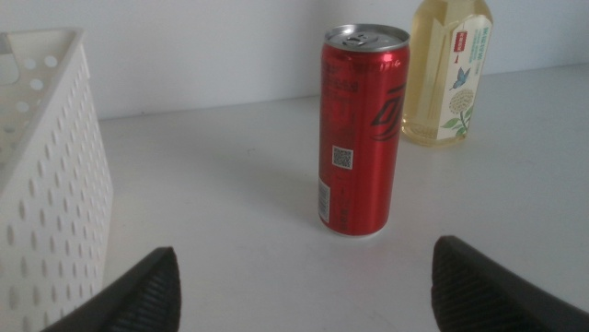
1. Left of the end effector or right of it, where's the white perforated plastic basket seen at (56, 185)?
Left.
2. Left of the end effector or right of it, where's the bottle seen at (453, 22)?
Right.
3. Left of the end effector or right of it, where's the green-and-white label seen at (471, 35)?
Right.
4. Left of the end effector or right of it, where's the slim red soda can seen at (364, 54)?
Right.
